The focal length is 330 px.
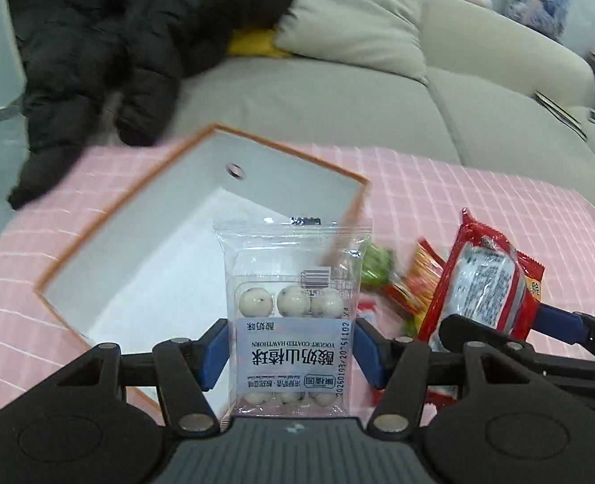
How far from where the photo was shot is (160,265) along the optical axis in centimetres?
39.2

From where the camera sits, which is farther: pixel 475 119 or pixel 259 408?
pixel 475 119

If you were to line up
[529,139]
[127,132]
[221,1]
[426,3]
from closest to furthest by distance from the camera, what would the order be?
[127,132] < [221,1] < [529,139] < [426,3]

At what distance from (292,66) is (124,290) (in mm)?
686

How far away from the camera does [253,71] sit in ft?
2.44

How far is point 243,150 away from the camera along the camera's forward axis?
406 millimetres

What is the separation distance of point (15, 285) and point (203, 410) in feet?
1.52

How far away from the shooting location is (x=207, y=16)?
0.59 metres

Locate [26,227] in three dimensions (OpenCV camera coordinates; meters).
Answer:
(-0.439, -0.026, 0.403)

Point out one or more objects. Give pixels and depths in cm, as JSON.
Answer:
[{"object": "beige sofa", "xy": [337, 96], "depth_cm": 69.4}, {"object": "pink checked cloth", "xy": [471, 190], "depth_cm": 54.9}]

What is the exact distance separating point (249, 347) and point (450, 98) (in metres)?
0.91

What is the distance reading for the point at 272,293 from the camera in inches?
5.69

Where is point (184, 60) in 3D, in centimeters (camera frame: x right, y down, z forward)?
(-26.9, -43.6, 67.7)

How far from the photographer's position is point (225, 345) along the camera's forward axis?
129 millimetres

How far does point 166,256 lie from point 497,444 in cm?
41.2

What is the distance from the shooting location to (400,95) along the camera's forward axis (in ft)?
2.44

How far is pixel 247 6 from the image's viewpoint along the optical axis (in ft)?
2.06

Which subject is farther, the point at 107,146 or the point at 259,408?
the point at 107,146
